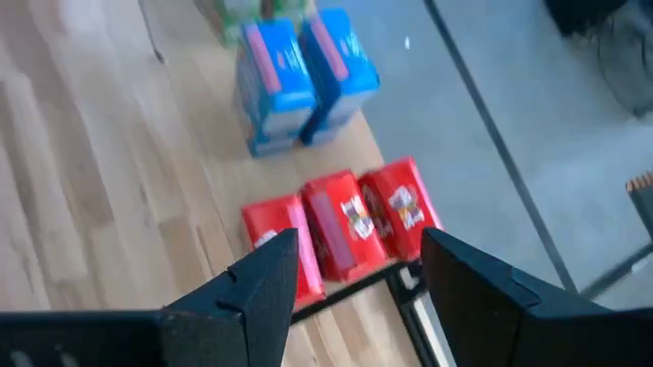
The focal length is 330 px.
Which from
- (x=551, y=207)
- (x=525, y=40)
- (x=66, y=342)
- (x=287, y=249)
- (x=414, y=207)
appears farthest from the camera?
(x=525, y=40)

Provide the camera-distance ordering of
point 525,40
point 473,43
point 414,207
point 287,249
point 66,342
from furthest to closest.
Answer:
point 525,40, point 473,43, point 414,207, point 287,249, point 66,342

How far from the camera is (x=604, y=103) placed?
2213 millimetres

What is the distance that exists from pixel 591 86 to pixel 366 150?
2.573 metres

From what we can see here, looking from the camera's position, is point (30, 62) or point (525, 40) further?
point (525, 40)

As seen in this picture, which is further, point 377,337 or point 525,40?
point 525,40

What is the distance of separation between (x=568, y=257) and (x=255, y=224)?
2093 mm

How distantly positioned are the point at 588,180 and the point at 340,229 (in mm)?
2328

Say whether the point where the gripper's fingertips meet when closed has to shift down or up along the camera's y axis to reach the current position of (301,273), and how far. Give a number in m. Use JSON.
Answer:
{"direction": "down", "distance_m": 0.039}

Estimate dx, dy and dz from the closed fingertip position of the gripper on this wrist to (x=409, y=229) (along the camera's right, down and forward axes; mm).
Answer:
(46, 15, 137)

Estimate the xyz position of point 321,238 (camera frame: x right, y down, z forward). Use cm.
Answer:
(-0.8, 3.8, 23.3)

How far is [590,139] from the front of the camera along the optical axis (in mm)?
2080

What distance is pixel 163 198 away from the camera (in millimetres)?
451

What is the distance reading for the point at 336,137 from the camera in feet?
1.268

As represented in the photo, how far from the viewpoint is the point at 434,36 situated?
1886mm

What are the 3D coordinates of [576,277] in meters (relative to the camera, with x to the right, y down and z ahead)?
(1.314, 0.505, 1.768)

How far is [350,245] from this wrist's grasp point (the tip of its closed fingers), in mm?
121

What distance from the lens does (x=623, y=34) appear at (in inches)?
97.22

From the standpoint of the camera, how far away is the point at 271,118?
0.846 ft

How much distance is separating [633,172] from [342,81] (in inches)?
105.51

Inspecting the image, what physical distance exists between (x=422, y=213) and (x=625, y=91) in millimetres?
2936

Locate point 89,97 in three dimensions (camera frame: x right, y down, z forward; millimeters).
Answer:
(-338, -121, 454)

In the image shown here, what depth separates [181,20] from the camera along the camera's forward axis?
0.365 m

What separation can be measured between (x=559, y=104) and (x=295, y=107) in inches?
93.58

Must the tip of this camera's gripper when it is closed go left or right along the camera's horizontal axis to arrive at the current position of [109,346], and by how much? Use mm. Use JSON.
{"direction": "left", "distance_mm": 35}

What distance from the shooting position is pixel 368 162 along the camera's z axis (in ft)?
1.284

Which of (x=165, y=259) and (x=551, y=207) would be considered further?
(x=551, y=207)
